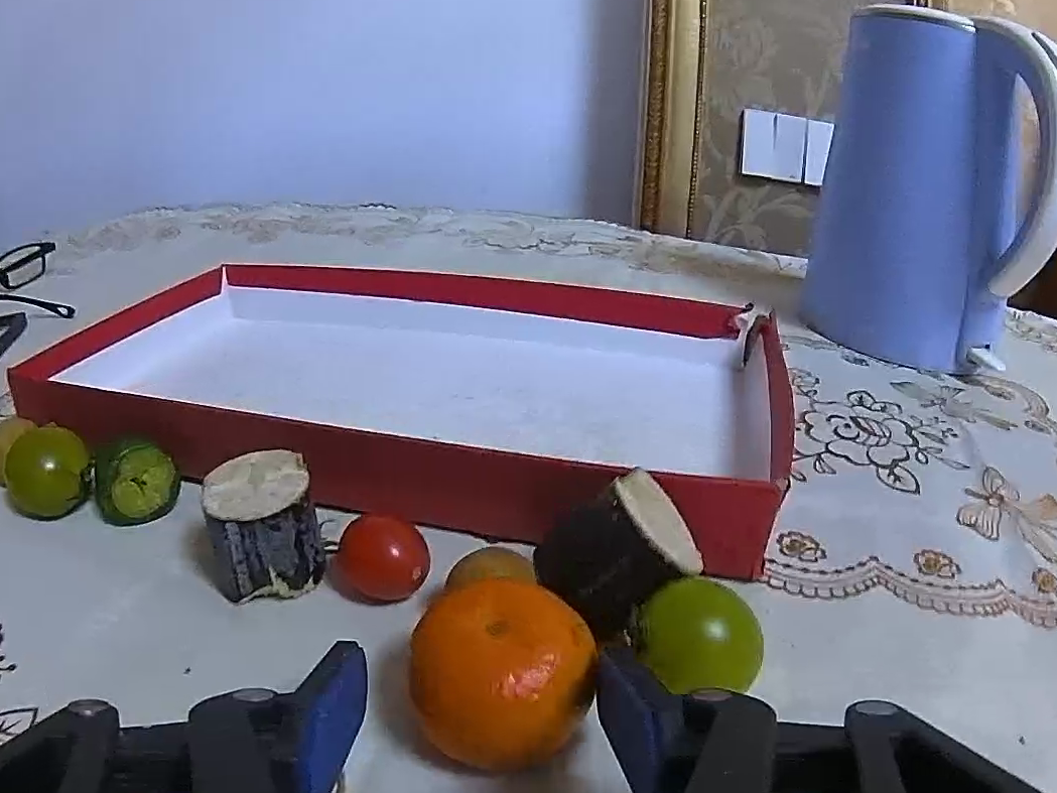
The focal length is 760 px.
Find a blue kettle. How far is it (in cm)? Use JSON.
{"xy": [918, 246], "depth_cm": 38.8}
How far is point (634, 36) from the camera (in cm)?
91.0
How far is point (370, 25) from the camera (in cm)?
94.7
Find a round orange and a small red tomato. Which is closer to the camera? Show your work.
Round orange: at (503, 660), depth ≈ 15.3 cm
Small red tomato: at (380, 560), depth ≈ 21.0 cm
Compare the depths: 15.3 < 21.0
Closer: round orange
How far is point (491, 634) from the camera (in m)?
0.157
